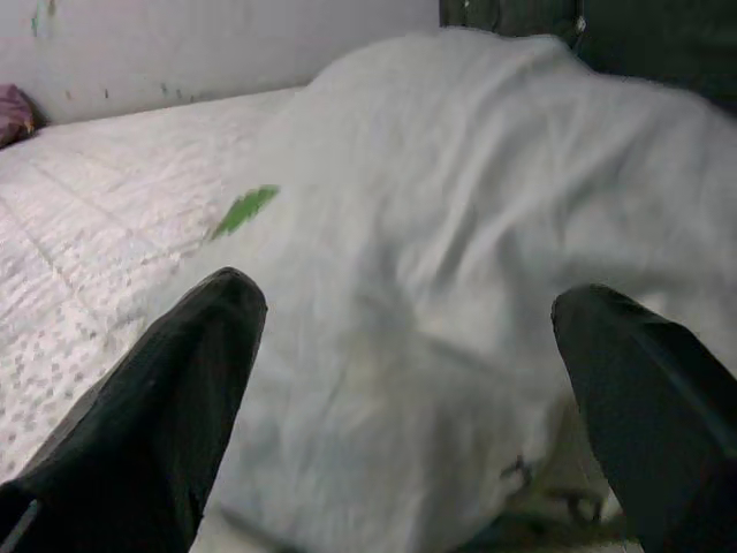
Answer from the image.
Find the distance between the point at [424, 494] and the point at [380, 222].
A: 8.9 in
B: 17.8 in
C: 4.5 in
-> C
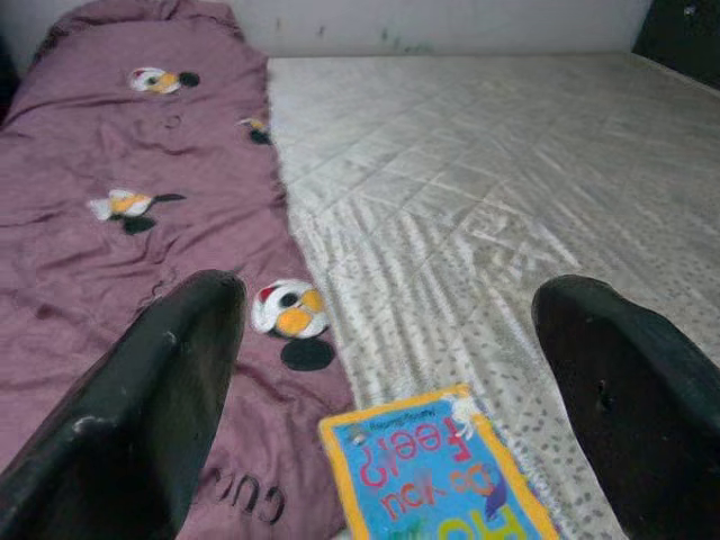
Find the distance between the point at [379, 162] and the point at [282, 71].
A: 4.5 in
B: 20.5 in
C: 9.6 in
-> B
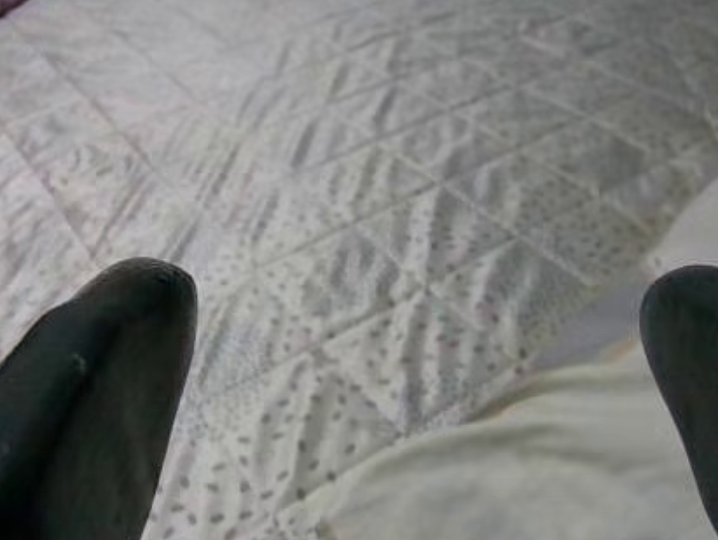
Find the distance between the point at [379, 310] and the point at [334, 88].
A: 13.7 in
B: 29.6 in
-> A
